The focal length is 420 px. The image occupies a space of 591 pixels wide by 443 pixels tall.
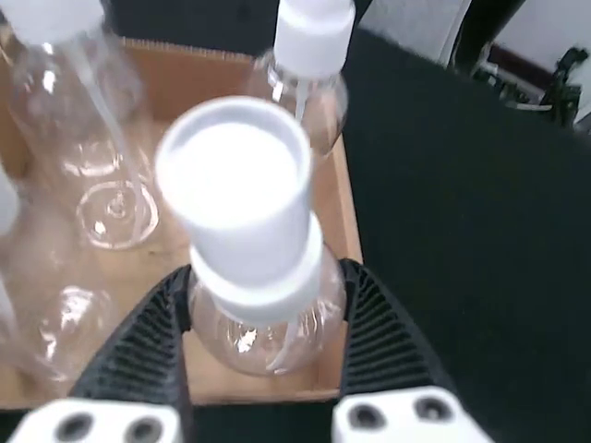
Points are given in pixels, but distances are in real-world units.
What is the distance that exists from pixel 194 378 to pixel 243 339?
0.089 metres

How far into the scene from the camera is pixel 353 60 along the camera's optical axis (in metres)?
0.294

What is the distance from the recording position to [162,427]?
72mm

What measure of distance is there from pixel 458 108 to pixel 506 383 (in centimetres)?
17.8

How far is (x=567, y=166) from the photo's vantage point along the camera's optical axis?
0.923 ft

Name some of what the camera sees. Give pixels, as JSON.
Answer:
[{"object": "clear bottle", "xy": [263, 335]}]

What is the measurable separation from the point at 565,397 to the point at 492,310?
0.052m

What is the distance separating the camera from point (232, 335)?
0.106 m

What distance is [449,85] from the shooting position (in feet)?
0.983

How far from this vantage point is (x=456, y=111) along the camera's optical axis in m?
0.288

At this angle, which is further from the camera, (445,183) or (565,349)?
(445,183)

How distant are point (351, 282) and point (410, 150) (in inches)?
6.67

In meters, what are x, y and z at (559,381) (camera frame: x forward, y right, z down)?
(0.209, 0.134, 0.082)

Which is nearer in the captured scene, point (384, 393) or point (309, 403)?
point (384, 393)

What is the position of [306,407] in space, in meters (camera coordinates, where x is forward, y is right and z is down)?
(0.183, 0.007, 0.083)

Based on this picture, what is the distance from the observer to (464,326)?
21.4 centimetres

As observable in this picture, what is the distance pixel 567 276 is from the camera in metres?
0.240

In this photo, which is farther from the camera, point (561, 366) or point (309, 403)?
point (561, 366)
